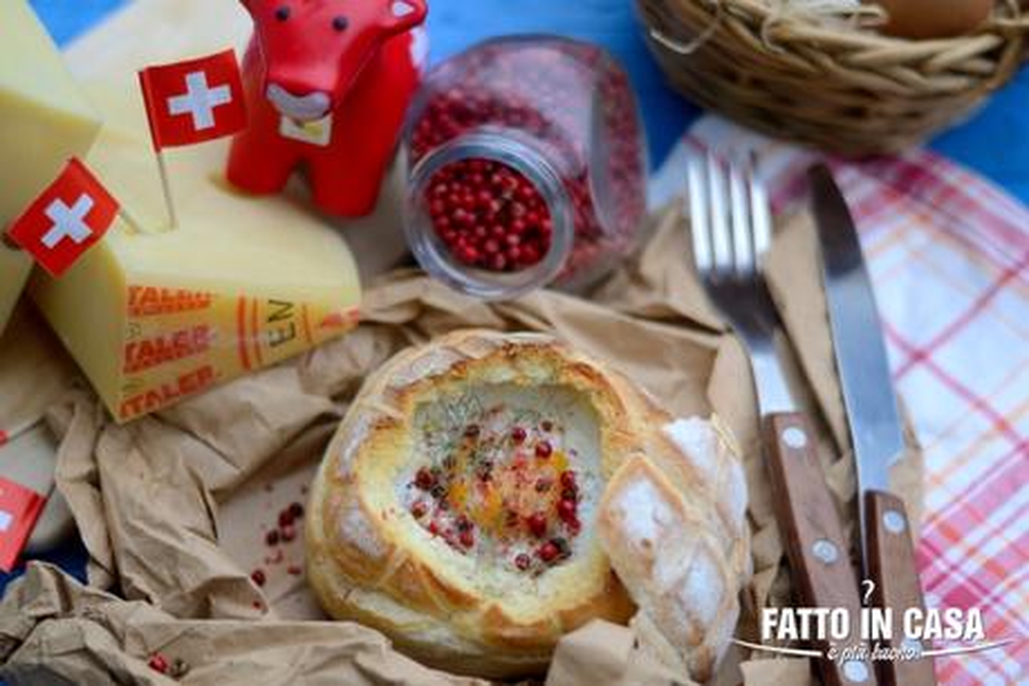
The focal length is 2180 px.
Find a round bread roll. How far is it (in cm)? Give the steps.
Pixel: (498, 503)
Endpoints: (310, 498), (736, 516)
Size in pixels = sqrt((736 - 310)^2 + (516 - 498)^2) = 426 px
Real size ≈ 12.3 cm
Distance from the camera = focal length * real size / size in pixels = 2180 * 12.3 / 426 = 62.9 cm
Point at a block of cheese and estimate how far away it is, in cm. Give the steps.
Pixel: (191, 276)
Endpoints: (39, 272), (353, 326)
Size in pixels = sqrt((353 - 39)^2 + (326 - 272)^2) = 319 px
Real size ≈ 9.7 cm
Distance from the camera = focal length * real size / size in pixels = 2180 * 9.7 / 319 = 66.3 cm
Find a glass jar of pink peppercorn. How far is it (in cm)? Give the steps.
Pixel: (525, 167)
Endpoints: (483, 297), (566, 39)
Size in pixels = sqrt((566 - 483)^2 + (297 - 39)^2) = 271 px
Real size ≈ 8.6 cm
Distance from the camera = focal length * real size / size in pixels = 2180 * 8.6 / 271 = 69.2 cm
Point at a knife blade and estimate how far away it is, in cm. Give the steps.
Pixel: (857, 341)
Endpoints: (821, 167), (861, 543)
Size in pixels = sqrt((861 - 821)^2 + (543 - 167)^2) = 378 px
Real size ≈ 12.0 cm
Distance from the camera = focal length * real size / size in pixels = 2180 * 12.0 / 378 = 69.2 cm
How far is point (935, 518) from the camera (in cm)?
68.4
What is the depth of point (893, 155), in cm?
75.3
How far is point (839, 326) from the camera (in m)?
0.70
